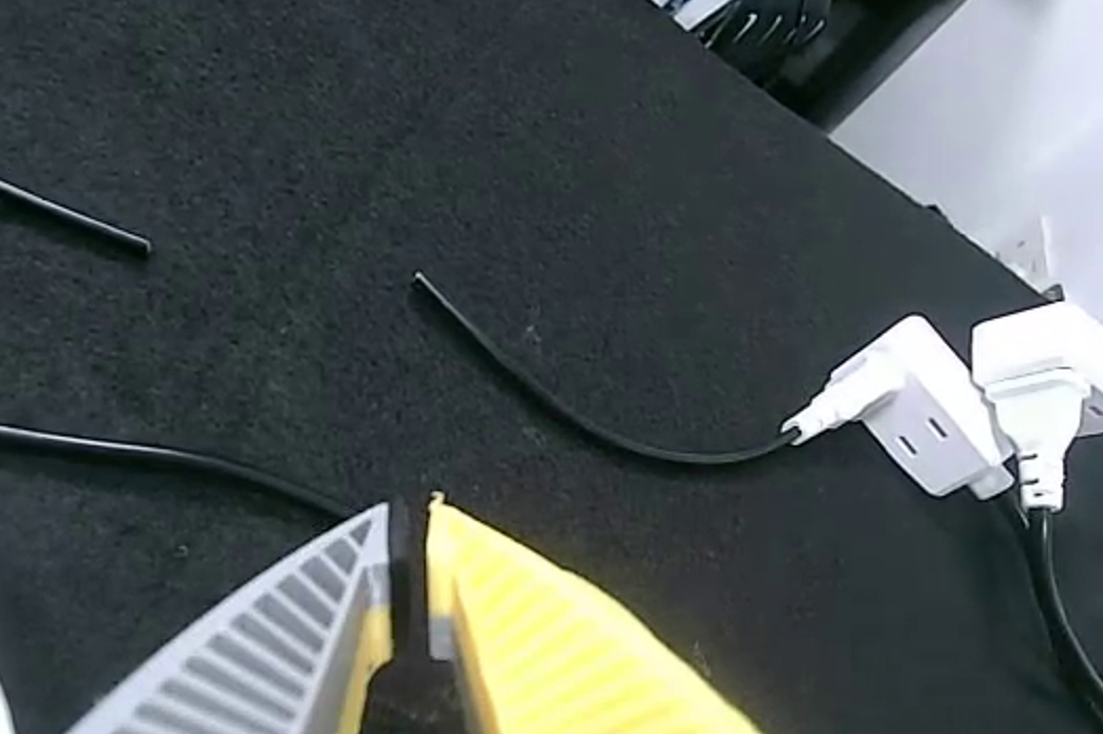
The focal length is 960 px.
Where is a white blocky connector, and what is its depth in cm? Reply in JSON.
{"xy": [905, 384], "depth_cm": 28.4}
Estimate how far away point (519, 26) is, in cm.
33.4
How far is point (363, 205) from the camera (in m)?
0.249
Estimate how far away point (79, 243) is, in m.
0.203
